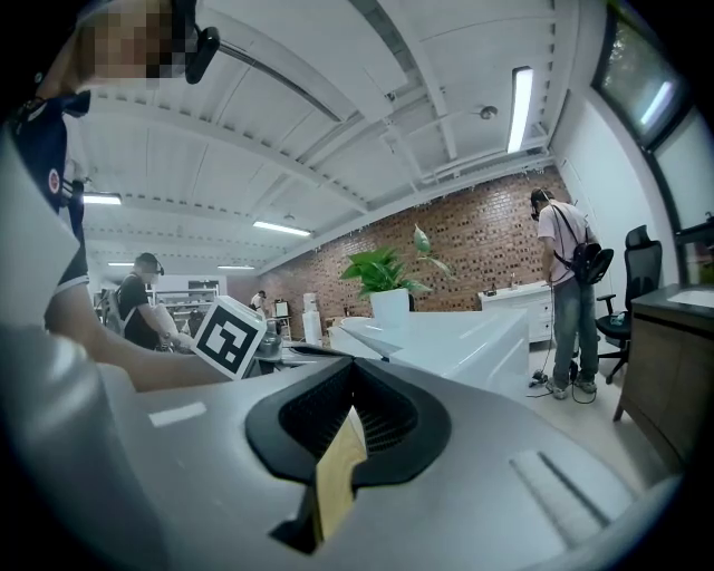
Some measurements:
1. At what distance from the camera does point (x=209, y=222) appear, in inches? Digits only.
107.2
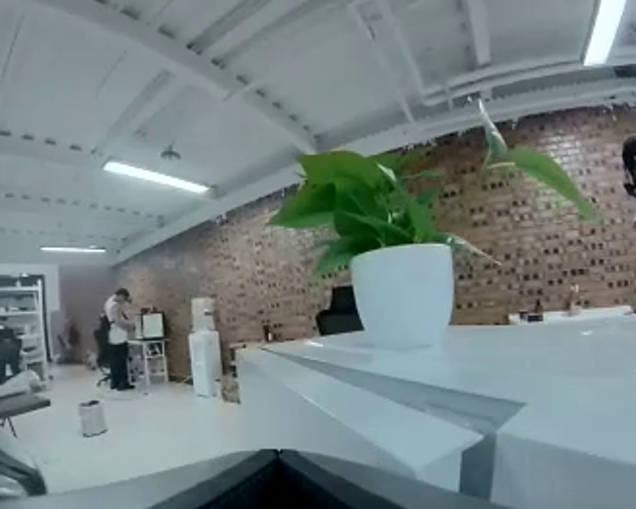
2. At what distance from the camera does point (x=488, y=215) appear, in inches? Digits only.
93.2
